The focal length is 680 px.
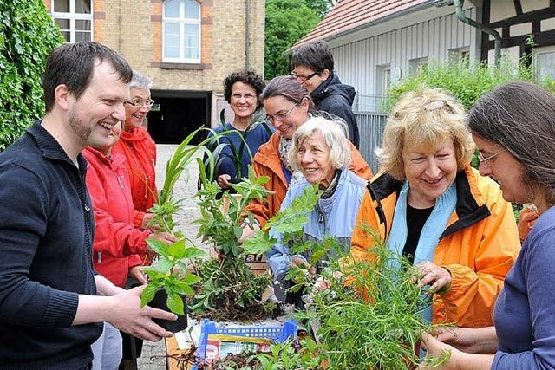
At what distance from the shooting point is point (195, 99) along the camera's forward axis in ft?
93.5

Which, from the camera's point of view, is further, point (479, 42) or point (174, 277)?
point (479, 42)

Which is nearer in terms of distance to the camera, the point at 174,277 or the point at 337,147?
the point at 174,277

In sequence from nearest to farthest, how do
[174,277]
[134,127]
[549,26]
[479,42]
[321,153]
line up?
[174,277] < [321,153] < [134,127] < [549,26] < [479,42]

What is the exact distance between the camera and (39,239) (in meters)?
1.85

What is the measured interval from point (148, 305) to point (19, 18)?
12.2ft

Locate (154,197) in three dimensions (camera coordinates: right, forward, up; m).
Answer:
(-0.68, 3.79, -0.07)

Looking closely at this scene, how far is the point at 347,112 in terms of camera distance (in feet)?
15.1

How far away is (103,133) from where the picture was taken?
2078 millimetres

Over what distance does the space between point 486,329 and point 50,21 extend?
568cm

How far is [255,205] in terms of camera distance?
340 centimetres

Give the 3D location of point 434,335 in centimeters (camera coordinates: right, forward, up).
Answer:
(43, 185, -41)

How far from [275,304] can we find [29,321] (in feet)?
4.11

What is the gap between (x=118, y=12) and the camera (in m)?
24.1

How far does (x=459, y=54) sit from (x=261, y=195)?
344 inches

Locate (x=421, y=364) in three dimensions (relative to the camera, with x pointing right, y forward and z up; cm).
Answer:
(37, 174, -46)

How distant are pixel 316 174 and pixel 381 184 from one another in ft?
2.03

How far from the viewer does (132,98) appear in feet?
12.7

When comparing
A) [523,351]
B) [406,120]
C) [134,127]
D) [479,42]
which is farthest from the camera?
[479,42]

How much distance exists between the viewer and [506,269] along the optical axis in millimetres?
2189

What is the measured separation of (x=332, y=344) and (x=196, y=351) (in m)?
0.74

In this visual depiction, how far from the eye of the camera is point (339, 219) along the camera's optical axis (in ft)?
9.76

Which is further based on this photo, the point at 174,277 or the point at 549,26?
the point at 549,26
